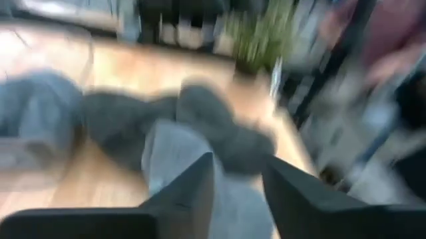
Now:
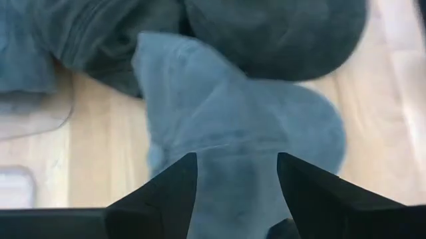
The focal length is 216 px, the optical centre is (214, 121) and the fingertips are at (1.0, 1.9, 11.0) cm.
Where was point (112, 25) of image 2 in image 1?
[134, 120]
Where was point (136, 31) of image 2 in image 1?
[146, 126]
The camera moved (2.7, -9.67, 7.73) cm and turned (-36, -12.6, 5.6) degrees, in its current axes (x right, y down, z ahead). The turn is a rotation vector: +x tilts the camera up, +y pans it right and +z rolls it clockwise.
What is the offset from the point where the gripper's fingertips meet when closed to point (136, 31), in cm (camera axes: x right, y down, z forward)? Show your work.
Same point in image 1: (146, 126)
Lens distortion: small
Corrected for the turn = (146, 126) rotated by (36, 12.6, -5.6) degrees = (182, -19)
Disparity in y = -19 - 31 = -50 px
Pixels from centre = -19 - 121 = -140 px
Depth = (focal length * move down - pixels from centre * move ahead) / disparity = (216 * (-9.67) - (-140) * 7.73) / (-50) = (-2088.72 - (-1082.2)) / (-50) = -1006.52 / (-50) = 20.1 cm
Right of the camera = (x - centre x) * depth / focal length = (136 - 214) * 20.1 / 216 = -7.3 cm
Down from the camera = (y - centre y) * depth / focal length = (31 - 121) * 20.1 / 216 = -8.4 cm
Offset = (right, down, depth) - fingertips = (-7.3, -8.4, 20.1) - (1.0, 1.9, 11.0) = (-8.3, -10.3, 9.1) cm
Is that point where the fingertips would close? no
